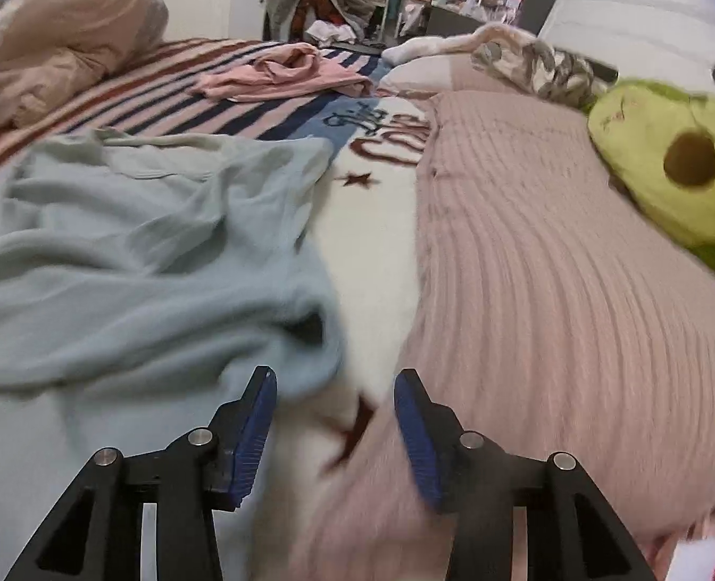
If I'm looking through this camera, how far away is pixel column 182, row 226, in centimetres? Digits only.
17.4
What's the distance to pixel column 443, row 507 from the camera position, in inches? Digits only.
2.5
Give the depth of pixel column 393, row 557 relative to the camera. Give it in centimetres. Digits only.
9.3
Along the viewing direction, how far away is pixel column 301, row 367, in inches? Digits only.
5.6
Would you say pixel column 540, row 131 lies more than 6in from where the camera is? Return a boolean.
True
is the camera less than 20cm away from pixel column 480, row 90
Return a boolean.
False
